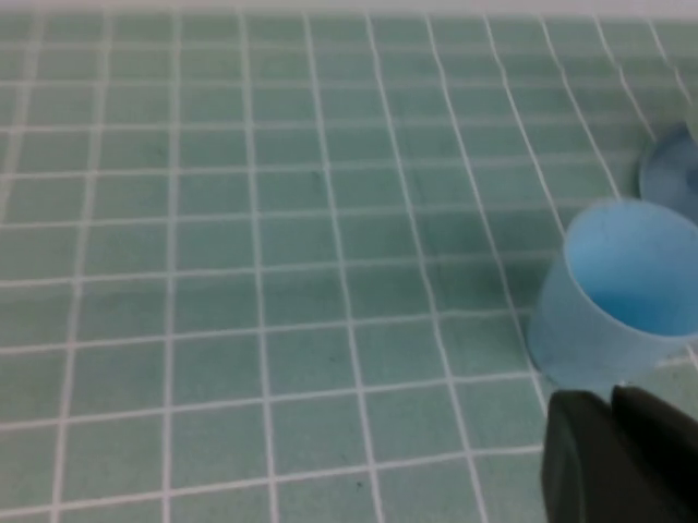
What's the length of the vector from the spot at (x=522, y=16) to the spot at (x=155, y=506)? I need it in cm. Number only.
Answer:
44.6
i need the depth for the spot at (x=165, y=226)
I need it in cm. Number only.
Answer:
38.3
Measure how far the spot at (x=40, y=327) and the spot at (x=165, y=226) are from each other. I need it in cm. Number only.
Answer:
8.6
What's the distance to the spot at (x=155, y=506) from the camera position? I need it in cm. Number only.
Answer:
29.8
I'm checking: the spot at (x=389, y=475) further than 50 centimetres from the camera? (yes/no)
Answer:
no
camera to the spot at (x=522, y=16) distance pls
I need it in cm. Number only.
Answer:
53.3
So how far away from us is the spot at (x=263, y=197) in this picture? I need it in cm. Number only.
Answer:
40.2
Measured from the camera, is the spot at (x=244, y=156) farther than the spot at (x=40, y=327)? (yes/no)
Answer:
yes
